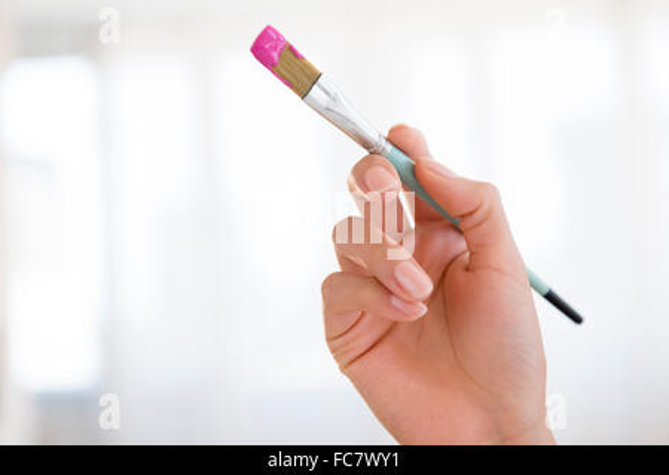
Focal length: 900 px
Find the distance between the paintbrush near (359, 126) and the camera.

369 mm

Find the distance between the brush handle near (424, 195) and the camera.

406 mm

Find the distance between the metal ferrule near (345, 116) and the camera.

364 mm

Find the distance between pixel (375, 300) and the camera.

380 mm

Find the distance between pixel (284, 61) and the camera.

353 mm

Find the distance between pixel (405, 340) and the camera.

428 mm

